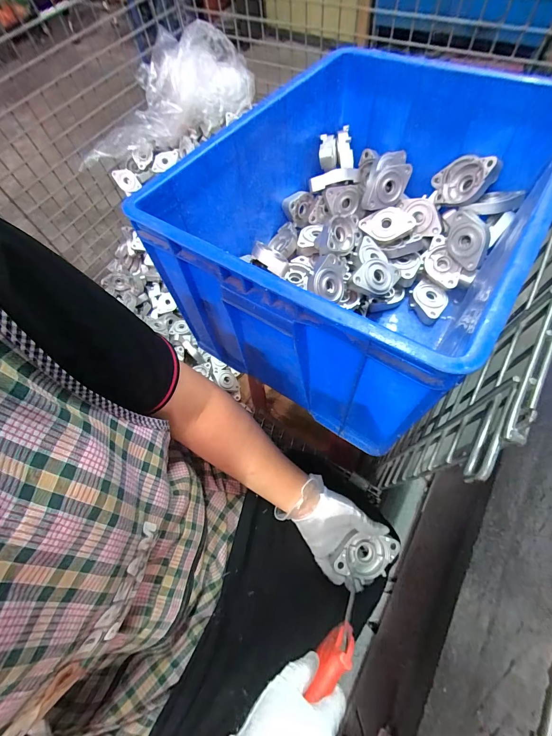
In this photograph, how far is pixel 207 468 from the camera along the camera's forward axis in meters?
0.459

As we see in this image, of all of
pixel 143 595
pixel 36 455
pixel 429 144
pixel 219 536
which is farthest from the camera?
pixel 429 144

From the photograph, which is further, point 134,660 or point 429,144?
point 429,144

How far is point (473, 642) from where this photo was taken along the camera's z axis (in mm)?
271

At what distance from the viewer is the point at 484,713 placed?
0.224 metres

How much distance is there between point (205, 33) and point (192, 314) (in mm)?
998

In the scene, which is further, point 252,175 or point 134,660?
point 252,175

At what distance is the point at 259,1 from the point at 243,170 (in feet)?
2.571

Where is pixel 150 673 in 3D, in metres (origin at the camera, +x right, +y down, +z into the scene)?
(-0.149, 0.363, 0.378)

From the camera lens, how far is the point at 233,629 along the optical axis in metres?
0.433

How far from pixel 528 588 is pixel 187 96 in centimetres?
135.0

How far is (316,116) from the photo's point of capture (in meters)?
0.587

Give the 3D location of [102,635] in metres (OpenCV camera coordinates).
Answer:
(-0.134, 0.206, 0.245)

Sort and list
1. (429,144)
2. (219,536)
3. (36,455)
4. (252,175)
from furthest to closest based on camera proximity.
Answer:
(429,144) → (252,175) → (219,536) → (36,455)

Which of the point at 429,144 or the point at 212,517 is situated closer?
the point at 212,517

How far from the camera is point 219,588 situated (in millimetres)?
413

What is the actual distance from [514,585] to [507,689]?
0.069 metres

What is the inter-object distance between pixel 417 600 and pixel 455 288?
63.4 cm

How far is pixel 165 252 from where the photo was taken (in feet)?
1.256

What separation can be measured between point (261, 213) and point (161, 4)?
3.635 ft

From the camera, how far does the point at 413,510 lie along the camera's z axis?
986 mm

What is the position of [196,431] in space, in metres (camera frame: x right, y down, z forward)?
(-0.093, 0.074, 0.372)

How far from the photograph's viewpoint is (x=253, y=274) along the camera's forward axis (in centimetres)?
30.2
